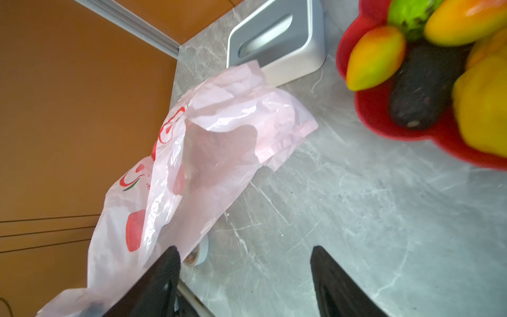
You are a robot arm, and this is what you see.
To centre the red dish at column 372, row 99 in the shot, which way should the camera pan, left or right?
Right
Which way should the gripper drift, right or left, to bump into the dark avocado?
Right
To drag the dark avocado toward the centre of the photo, which way should it be pulled, left or right?
Left
